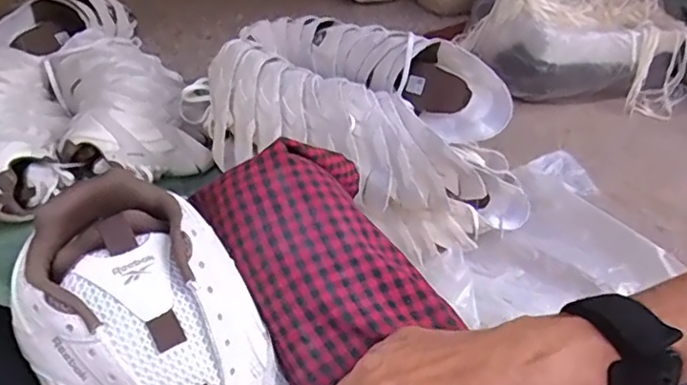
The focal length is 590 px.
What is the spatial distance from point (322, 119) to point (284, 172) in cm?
42.1

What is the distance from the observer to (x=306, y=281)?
1.172 feet

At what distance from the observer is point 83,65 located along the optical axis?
1057 mm

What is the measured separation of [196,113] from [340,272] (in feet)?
2.368

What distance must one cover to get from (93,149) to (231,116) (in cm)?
22.2

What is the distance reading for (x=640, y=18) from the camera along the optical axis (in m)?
1.238

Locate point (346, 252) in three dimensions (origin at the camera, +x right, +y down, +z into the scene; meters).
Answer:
(0.002, 0.037, 0.366)

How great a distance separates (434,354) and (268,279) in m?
0.122

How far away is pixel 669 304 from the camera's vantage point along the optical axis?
0.285 meters

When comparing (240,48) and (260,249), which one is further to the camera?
(240,48)

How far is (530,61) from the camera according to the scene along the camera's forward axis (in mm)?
1187

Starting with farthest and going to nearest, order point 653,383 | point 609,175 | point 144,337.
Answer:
point 609,175, point 144,337, point 653,383

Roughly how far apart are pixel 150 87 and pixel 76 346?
74.8 cm

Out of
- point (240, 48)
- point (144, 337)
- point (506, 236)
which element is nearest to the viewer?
point (144, 337)

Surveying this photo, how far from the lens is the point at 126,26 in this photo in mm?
1314

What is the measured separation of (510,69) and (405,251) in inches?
20.01

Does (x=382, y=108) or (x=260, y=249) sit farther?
(x=382, y=108)

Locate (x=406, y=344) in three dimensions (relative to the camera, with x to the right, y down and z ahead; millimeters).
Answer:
(33, 79, 304)

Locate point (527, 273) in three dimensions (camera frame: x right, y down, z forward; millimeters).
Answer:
(290, 129, 923)

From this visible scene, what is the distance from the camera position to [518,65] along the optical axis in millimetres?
1156

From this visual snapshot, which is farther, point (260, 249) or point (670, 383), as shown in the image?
point (260, 249)

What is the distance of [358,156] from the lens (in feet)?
2.548

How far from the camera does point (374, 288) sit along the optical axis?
0.360 metres
